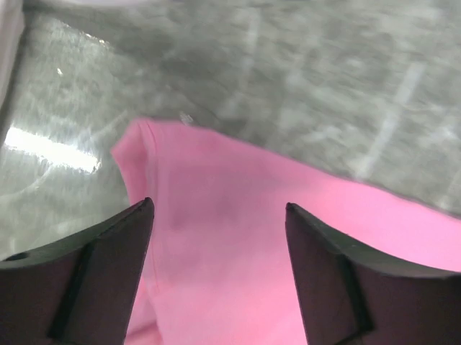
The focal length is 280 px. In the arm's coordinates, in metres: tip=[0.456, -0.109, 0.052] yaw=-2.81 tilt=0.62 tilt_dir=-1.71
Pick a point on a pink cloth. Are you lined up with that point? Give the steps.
Pink cloth: at (217, 285)
Where the gripper would land if lowered straight down: (201, 180)
Gap right in the picture: about 0.012 m
Gap up in the picture: about -0.092 m
Picture right, in the arm's axes = (cos(yaw), sin(yaw)) = (cos(-2.81), sin(-2.81)) = (-0.946, -0.326)
Picture up, in the arm's axes = (-sin(yaw), cos(yaw)) = (0.326, -0.946)
Move = gap right * picture right + gap up * picture up = 0.012 * (-0.946, -0.326) + (-0.092) * (0.326, -0.946) = (-0.041, 0.083) m
New position = tip + move = (0.456, -0.109) + (-0.041, 0.083) = (0.415, -0.026) m
Distance to move = sqrt((-0.041)^2 + 0.083^2) = 0.093 m
Lined up (within 0.02 m)? 0.093 >= 0.02, so no
